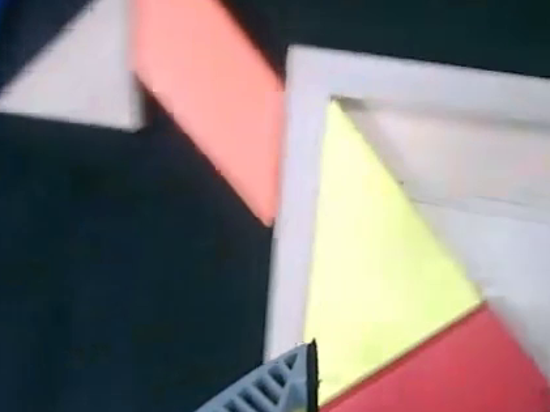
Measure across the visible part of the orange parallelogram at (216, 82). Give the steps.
Actual size ≈ 2.7 cm
Edge pixels: (174, 117), (256, 50)
Size in the image = sqrt((256 - 174)^2 + (117 - 50)^2) = 106 px
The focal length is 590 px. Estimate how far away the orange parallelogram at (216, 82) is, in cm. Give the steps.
Distance = focal length * actual size / size in the image = 590 * 2.7 / 106 = 15.0 cm
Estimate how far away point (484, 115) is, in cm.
15.1
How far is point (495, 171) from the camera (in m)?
0.16
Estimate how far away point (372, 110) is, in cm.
14.8
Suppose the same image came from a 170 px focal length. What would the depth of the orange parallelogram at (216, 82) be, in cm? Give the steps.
Distance = focal length * actual size / size in the image = 170 * 2.7 / 106 = 4.3 cm
